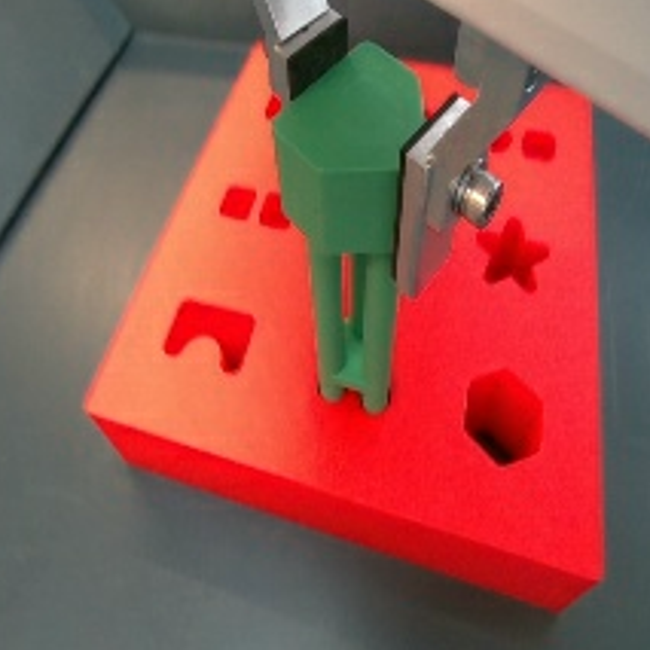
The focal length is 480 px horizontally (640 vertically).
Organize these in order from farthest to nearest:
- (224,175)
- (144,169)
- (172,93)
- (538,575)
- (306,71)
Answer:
1. (172,93)
2. (144,169)
3. (224,175)
4. (538,575)
5. (306,71)

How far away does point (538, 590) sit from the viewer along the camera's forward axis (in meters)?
0.201

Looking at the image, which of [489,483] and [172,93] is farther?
[172,93]

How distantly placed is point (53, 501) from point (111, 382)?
0.071 m

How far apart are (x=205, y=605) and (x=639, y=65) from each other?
23.1 cm

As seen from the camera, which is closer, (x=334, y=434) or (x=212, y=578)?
(x=334, y=434)

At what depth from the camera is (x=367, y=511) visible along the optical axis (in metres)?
0.199

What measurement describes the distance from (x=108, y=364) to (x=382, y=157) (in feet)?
0.554

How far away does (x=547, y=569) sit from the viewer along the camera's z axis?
182 millimetres

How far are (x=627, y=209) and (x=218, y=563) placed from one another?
1.004 ft

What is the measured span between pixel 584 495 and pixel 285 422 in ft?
0.413

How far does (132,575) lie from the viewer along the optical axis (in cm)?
23.6

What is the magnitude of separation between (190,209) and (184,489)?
0.117 metres

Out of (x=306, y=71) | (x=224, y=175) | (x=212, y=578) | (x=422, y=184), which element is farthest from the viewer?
(x=224, y=175)

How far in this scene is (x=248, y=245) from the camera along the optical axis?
25.8cm

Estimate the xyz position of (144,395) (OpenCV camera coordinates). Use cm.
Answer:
(-8.4, 2.4, 22.4)

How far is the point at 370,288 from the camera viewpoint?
16.4 cm

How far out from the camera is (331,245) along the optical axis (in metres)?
0.139

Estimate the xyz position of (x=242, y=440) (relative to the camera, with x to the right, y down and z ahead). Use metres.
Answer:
(-0.036, 0.038, 0.210)

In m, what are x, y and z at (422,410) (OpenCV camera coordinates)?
(0.043, 0.028, 0.210)

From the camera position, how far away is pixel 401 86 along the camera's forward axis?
0.139 m

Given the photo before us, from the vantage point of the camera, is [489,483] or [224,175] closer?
[489,483]

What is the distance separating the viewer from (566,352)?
216 mm
